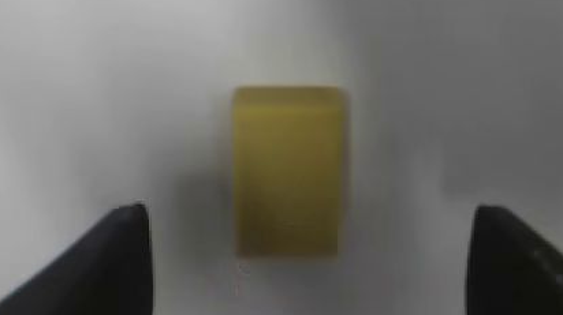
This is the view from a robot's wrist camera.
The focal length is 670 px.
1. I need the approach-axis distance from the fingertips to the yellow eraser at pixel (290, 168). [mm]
~15 mm
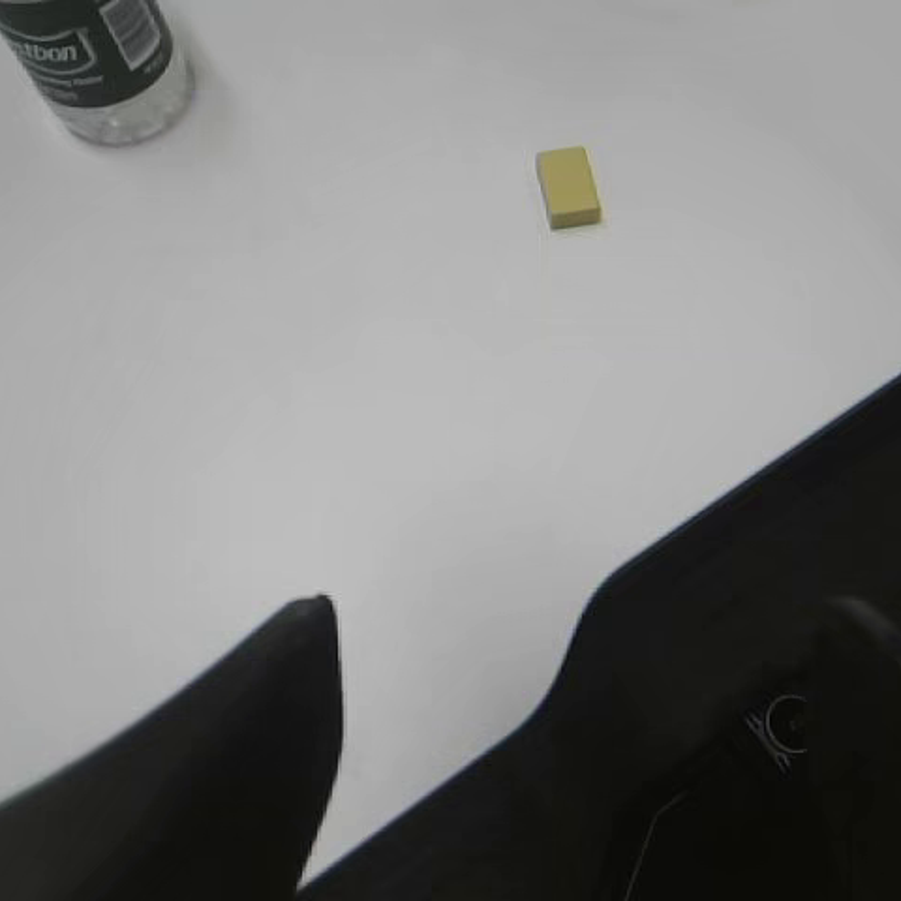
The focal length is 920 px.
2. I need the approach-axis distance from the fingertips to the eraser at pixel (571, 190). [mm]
~285 mm
